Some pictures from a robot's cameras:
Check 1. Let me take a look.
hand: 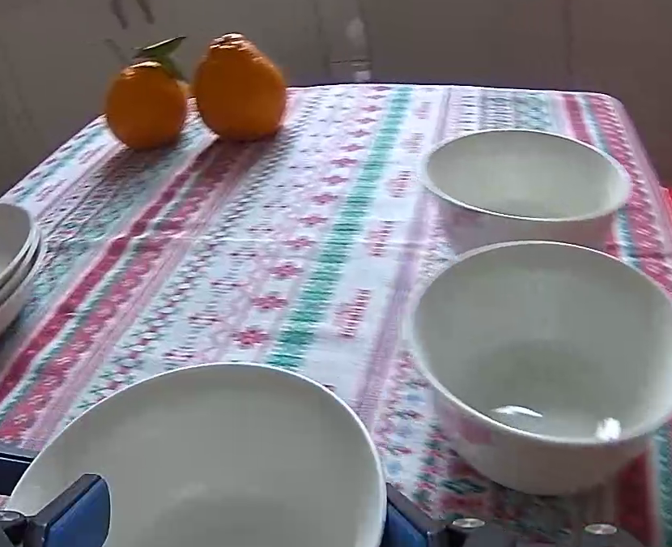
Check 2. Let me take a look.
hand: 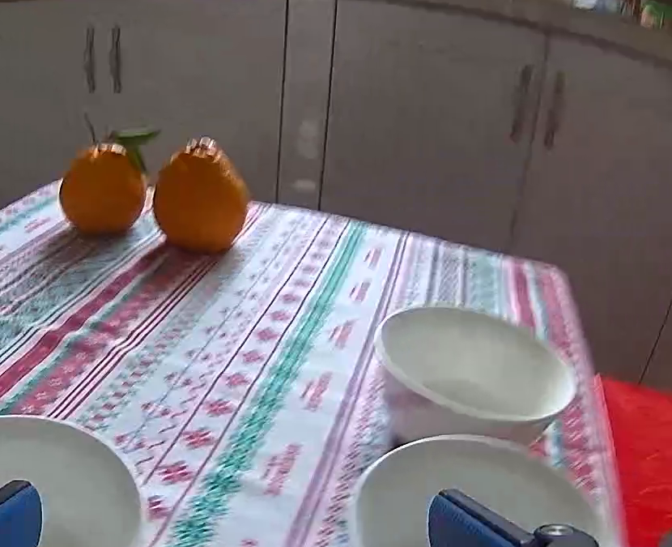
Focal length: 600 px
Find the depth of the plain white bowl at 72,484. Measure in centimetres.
21.4
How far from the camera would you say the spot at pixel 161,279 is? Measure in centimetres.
46.0
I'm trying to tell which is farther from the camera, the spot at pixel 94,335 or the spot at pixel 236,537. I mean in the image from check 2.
spot at pixel 94,335
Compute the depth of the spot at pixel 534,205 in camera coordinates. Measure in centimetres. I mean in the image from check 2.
111.4
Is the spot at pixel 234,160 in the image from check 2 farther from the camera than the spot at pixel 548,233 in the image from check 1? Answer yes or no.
Yes.
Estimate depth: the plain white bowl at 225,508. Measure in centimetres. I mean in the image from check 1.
15.9
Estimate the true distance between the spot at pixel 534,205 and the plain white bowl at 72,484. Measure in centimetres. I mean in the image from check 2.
104.7
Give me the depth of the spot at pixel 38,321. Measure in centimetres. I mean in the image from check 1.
34.2
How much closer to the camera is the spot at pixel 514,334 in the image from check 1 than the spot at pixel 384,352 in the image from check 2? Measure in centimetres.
5.5
